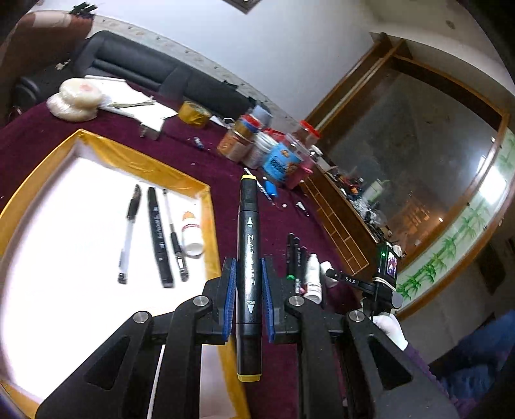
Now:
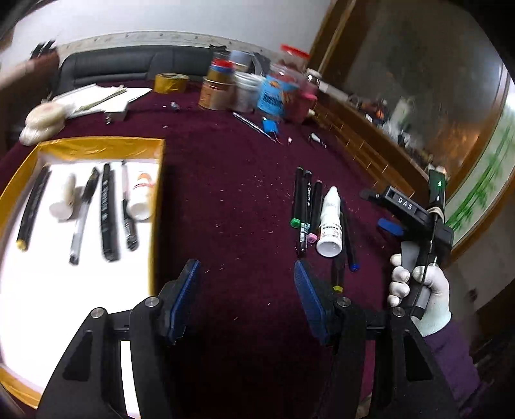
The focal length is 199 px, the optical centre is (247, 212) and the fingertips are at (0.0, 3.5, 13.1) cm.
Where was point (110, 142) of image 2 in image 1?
[159, 167]
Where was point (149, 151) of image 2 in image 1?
[193, 190]
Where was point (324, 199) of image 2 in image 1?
[308, 263]
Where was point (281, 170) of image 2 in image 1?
[279, 232]
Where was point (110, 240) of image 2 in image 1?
[169, 269]
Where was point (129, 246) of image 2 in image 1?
[183, 277]
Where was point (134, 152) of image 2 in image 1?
[177, 185]
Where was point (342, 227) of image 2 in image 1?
[318, 285]
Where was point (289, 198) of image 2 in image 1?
[285, 258]
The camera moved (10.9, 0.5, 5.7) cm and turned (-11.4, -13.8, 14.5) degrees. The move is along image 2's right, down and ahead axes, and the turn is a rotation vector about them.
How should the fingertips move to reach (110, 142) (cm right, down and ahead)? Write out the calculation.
In image 1: (159, 167)
Lens distortion: too large to triangulate
Depth by eye ≈ 21.4 cm
Right of the camera ≈ -18.9 cm
Down from the camera ≈ -9.6 cm
Offset = (right, down, depth) − fingertips = (-18.9, -9.6, 21.4) − (0.0, 3.5, 13.1) = (-18.9, -13.1, 8.3) cm
Between the fingers? no
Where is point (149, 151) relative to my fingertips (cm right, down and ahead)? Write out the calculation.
In image 1: (193, 190)
Lens distortion: too large to triangulate
Depth by eye ≈ 24.3 cm
Right of the camera ≈ -13.6 cm
Down from the camera ≈ -8.5 cm
Offset = (right, down, depth) − fingertips = (-13.6, -8.5, 24.3) − (0.0, 3.5, 13.1) = (-13.6, -12.0, 11.2) cm
Between the fingers? no
